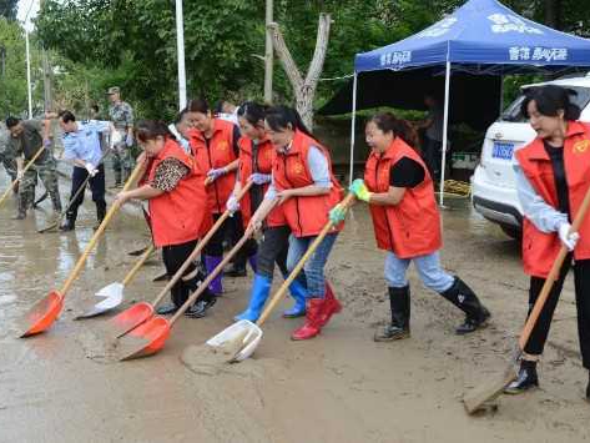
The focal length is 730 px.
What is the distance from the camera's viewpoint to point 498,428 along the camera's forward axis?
3.64 m

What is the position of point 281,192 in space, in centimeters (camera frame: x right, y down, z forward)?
(-9, -19, 490)

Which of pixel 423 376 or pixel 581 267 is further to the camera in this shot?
pixel 423 376

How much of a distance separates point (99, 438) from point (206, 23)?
9907 mm

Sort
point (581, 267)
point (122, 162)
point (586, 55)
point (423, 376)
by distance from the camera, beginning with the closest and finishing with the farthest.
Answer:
1. point (581, 267)
2. point (423, 376)
3. point (586, 55)
4. point (122, 162)

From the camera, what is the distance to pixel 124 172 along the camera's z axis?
14388mm

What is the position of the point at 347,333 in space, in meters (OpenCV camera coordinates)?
(0.38, 0.81, 5.23)

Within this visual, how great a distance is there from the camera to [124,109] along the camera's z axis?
1339 cm

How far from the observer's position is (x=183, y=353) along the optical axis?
185 inches

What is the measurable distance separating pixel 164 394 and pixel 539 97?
2.56 metres

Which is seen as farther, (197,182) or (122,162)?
(122,162)

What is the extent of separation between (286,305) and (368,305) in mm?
683

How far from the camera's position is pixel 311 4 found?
13748mm

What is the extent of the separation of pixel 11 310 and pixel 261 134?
99.3 inches

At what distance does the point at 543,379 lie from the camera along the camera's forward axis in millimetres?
4257

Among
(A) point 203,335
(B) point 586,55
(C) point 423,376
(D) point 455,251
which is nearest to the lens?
(C) point 423,376

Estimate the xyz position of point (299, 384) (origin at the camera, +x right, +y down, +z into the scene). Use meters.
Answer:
(0.03, 0.95, 4.26)

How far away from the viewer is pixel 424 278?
4807mm

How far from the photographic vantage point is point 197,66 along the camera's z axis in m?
13.1

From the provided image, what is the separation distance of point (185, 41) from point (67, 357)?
347 inches

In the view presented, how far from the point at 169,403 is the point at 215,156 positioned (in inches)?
102

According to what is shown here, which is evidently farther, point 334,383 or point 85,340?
point 85,340

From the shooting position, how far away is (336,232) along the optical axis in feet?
16.1
